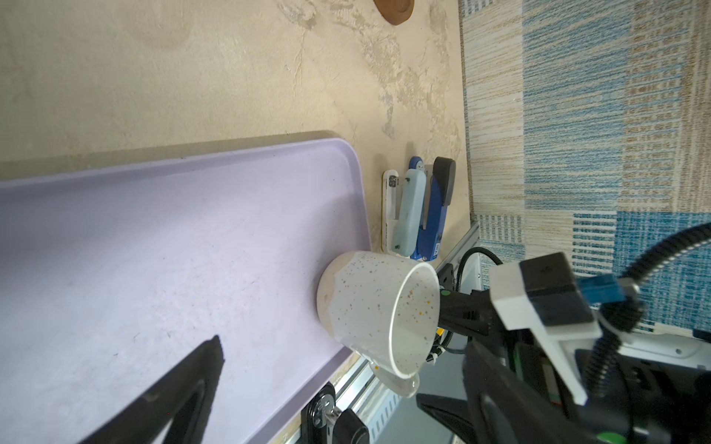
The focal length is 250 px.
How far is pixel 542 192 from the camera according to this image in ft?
1.794

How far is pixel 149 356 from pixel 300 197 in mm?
151

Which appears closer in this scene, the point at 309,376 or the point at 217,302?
the point at 217,302

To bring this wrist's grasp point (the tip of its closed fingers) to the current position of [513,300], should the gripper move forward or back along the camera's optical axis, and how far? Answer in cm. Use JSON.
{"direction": "forward", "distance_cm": 6.1}

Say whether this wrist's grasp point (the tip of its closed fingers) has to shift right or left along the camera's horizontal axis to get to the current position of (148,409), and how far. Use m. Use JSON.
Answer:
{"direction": "left", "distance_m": 0.048}

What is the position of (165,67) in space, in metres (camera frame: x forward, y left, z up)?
(0.159, 0.113, 0.088)

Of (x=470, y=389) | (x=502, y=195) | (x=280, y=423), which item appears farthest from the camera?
(x=502, y=195)

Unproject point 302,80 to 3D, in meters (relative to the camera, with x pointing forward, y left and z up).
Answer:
(0.235, 0.037, 0.119)

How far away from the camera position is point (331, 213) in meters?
0.263

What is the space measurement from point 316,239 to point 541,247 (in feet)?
1.947

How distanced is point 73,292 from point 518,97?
28.00 inches

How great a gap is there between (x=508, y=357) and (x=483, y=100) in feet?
1.792

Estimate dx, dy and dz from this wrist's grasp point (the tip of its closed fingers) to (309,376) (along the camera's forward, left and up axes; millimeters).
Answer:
(155, 31, -101)

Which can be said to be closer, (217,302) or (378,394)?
(217,302)

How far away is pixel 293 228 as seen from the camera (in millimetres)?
229

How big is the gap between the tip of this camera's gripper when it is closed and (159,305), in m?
0.133

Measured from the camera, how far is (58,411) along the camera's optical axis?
12.9 cm

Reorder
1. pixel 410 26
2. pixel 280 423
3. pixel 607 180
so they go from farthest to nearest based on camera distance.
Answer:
pixel 607 180
pixel 410 26
pixel 280 423

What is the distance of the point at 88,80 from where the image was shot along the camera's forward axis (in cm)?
13.5

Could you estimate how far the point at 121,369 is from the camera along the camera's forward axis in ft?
0.482

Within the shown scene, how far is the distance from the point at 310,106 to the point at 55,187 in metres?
0.186

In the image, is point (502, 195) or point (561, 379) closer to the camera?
point (561, 379)

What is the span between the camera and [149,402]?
65 millimetres

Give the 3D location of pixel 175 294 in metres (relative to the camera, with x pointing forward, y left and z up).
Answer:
(0.165, 0.110, -0.050)

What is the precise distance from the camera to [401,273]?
0.649 feet

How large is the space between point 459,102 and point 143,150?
1.843 feet

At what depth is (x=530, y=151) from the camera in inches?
21.30
